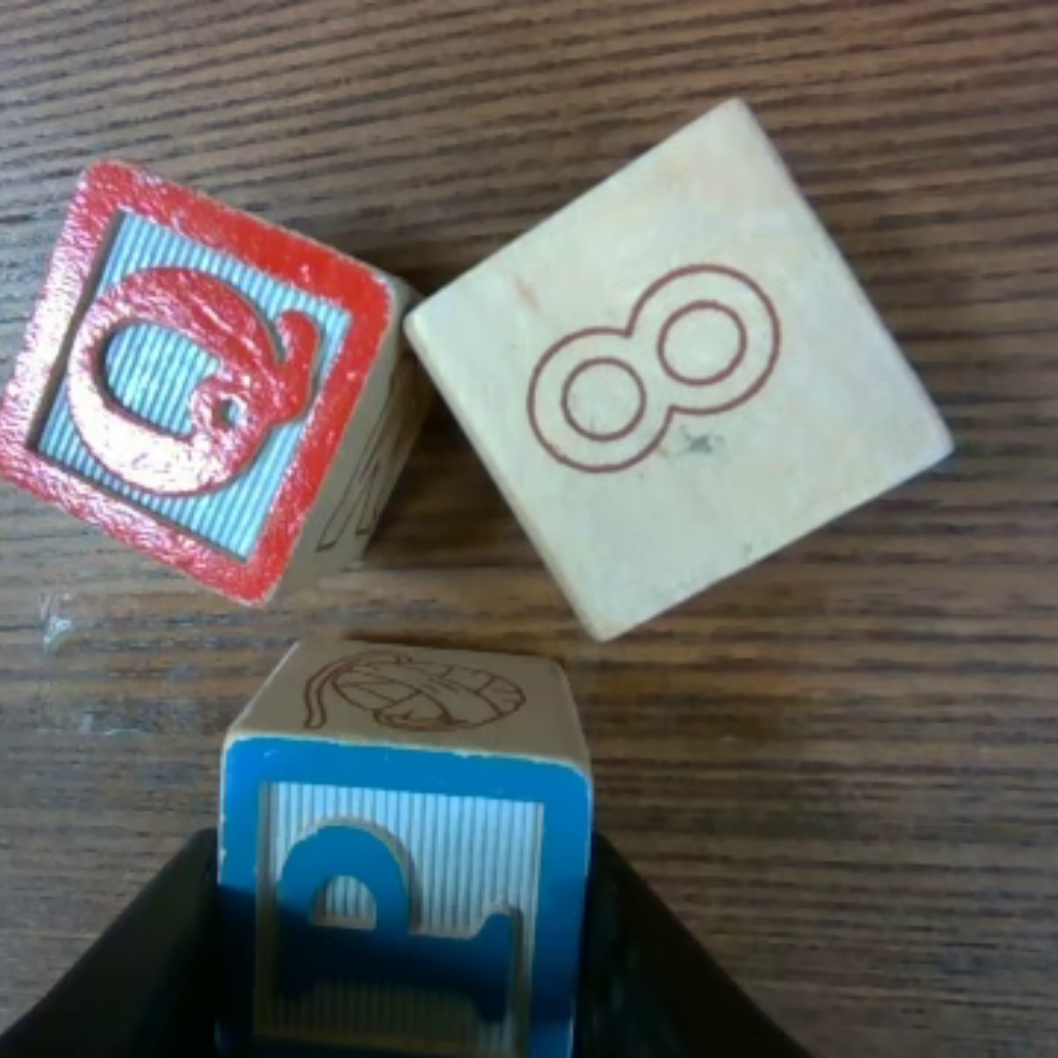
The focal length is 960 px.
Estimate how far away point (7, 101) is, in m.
0.112
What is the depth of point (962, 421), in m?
0.094
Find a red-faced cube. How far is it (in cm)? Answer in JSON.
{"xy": [216, 395], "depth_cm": 7.8}
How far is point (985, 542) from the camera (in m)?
0.094
